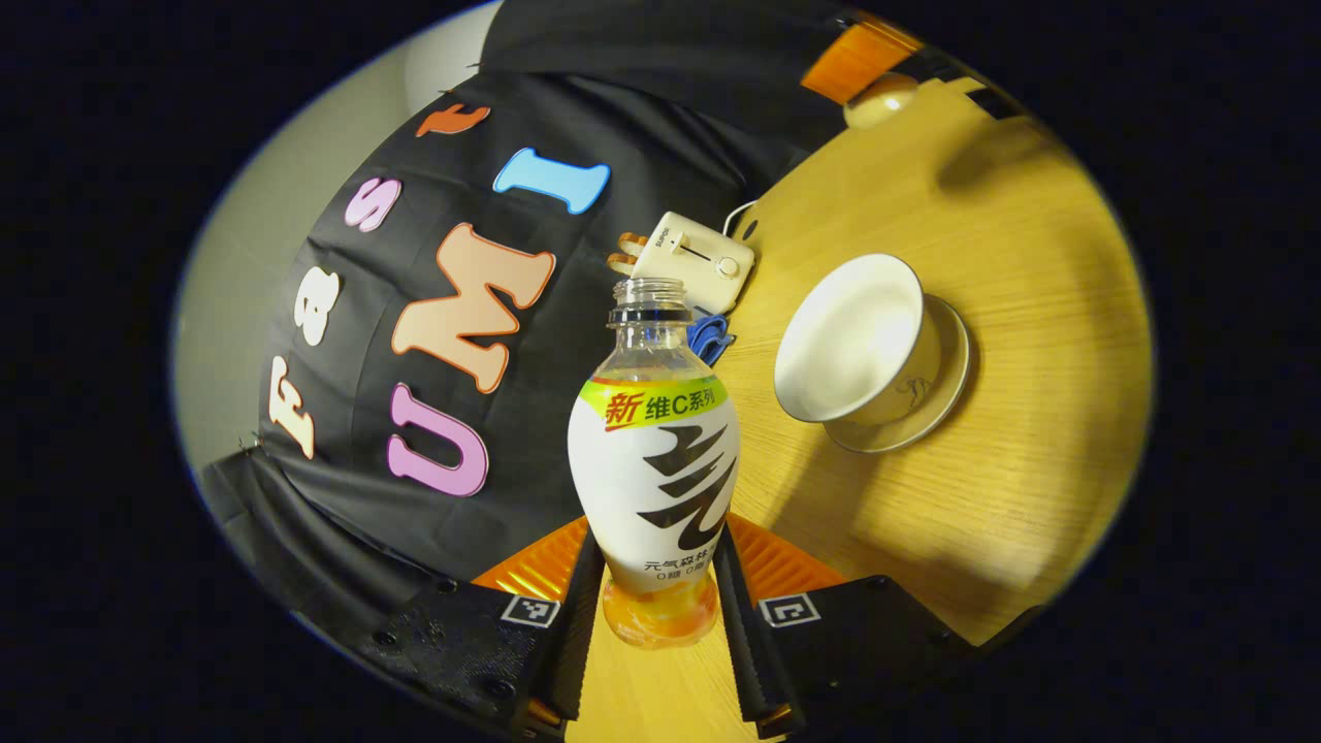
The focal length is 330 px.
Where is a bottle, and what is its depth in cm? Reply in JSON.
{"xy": [653, 424], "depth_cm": 8.1}
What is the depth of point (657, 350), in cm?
9.8
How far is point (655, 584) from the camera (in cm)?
9.5
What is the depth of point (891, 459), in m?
0.118
